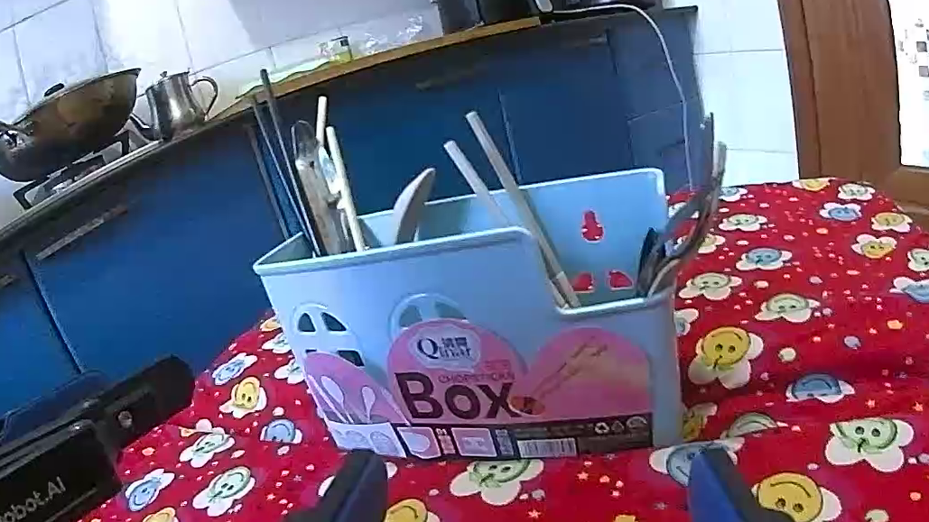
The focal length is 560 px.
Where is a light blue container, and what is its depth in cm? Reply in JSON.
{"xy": [470, 269], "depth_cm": 20.8}
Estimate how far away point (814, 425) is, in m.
0.210
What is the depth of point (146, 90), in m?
0.865
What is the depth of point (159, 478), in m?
0.282
